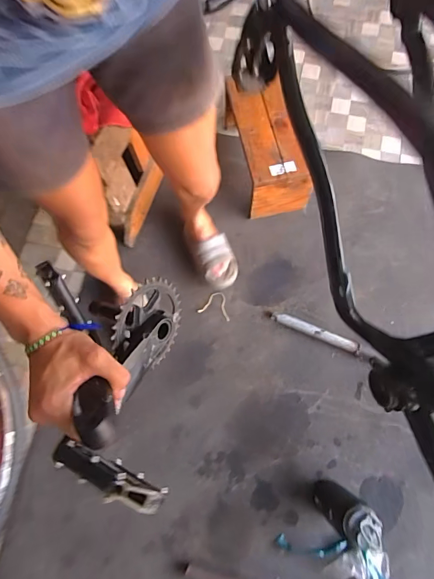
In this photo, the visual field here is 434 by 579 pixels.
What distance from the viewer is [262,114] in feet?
3.748

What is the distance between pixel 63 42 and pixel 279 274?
0.921m

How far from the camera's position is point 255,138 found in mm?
1122

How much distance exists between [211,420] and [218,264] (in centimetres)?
46.9

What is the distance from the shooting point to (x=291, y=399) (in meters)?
1.112

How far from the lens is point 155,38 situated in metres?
0.532

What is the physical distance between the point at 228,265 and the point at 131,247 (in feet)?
1.139

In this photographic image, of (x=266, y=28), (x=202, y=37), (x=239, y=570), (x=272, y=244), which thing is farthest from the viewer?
(x=272, y=244)

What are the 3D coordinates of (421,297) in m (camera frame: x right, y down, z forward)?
(0.641, 0.025, 1.183)

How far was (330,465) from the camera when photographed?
105.8 centimetres

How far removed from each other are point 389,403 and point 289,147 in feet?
2.887

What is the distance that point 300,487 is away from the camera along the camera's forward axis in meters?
1.042

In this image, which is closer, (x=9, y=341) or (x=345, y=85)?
(x=9, y=341)

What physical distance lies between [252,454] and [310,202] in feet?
2.678

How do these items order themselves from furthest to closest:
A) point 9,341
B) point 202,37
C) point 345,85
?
point 345,85 → point 9,341 → point 202,37

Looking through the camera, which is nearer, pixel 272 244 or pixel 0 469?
pixel 0 469

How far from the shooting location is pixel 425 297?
3.861 feet

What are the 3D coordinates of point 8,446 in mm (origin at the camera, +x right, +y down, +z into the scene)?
(-584, 442, 1058)

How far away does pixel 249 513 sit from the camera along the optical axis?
1036 millimetres

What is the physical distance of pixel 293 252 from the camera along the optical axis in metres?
1.277

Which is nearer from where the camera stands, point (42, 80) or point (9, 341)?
point (42, 80)

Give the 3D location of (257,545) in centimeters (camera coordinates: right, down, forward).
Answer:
(10.9, 68.7, 101.1)

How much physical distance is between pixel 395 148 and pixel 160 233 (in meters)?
0.894
